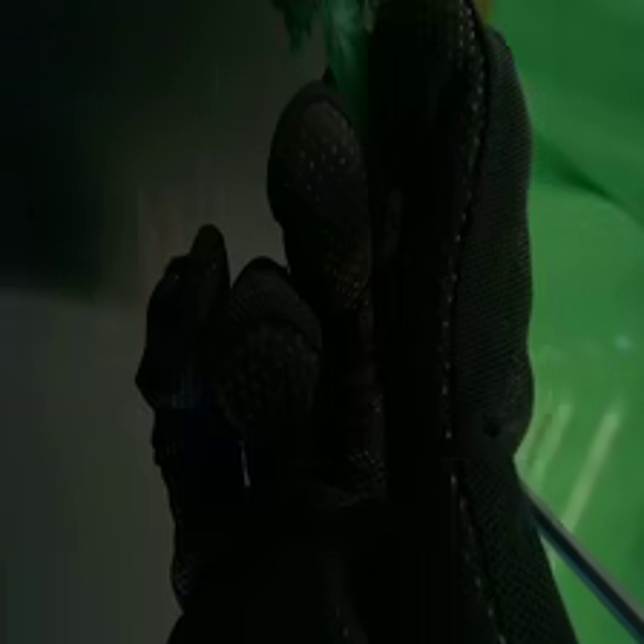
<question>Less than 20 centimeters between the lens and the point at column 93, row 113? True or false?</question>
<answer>true</answer>
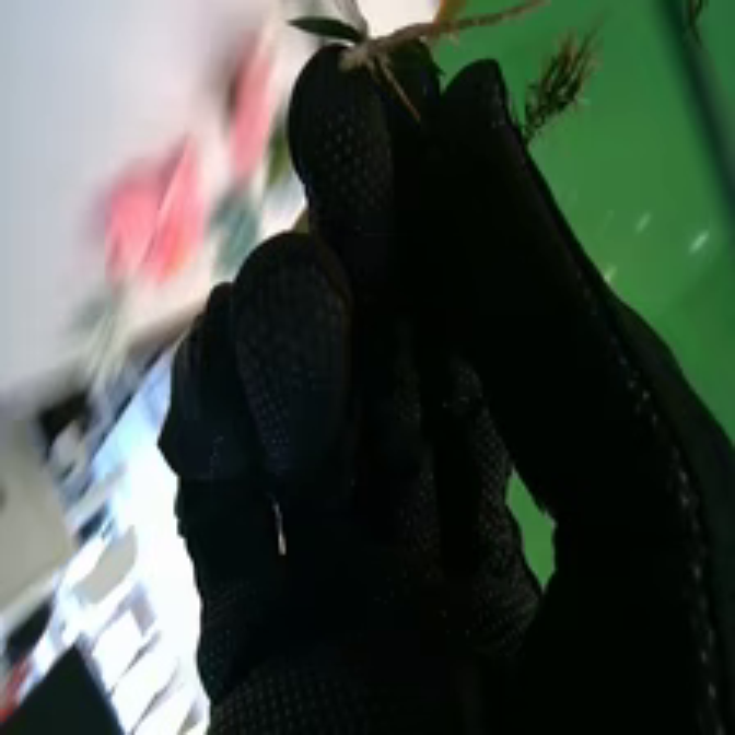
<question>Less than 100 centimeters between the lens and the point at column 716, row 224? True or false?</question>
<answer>true</answer>
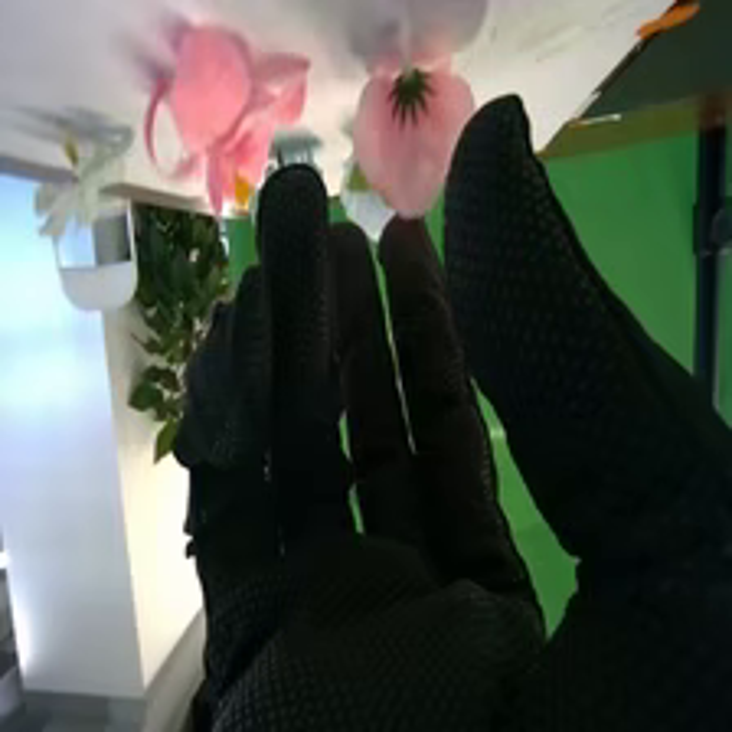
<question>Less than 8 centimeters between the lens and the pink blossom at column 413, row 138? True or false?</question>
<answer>false</answer>
